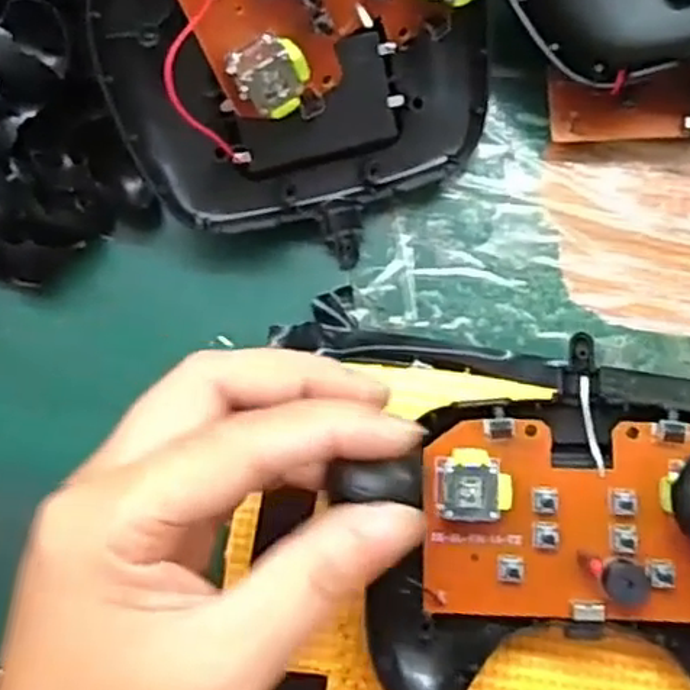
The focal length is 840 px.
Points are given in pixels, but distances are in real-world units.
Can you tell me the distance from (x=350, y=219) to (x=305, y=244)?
0.024m

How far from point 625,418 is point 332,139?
0.419 feet

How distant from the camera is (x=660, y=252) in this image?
0.286 m

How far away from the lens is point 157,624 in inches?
7.17

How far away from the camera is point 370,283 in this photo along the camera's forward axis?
0.952ft

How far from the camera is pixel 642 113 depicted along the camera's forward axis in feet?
0.912

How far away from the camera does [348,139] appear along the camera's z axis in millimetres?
278

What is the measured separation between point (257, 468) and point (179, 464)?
0.057 feet

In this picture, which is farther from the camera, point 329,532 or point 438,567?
point 438,567

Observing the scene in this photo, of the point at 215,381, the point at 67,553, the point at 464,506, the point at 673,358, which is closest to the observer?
the point at 67,553

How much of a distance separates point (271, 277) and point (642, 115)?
139 millimetres

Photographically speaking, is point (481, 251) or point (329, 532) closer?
point (329, 532)

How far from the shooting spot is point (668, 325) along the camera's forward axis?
0.927 ft

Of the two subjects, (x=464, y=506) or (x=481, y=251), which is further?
(x=481, y=251)

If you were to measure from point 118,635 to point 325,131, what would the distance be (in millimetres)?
168

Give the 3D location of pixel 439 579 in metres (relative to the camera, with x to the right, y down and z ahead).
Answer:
(0.028, 0.068, 0.249)

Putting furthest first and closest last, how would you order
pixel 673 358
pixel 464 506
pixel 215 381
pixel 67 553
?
pixel 673 358
pixel 464 506
pixel 215 381
pixel 67 553

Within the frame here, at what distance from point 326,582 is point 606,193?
171 mm

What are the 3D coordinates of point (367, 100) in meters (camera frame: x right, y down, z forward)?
(0.007, -0.081, 0.274)

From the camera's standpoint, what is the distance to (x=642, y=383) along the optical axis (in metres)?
0.283

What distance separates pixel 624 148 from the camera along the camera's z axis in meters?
0.287

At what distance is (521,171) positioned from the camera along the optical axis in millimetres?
291

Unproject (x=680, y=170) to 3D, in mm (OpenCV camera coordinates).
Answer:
(117, -61, 289)
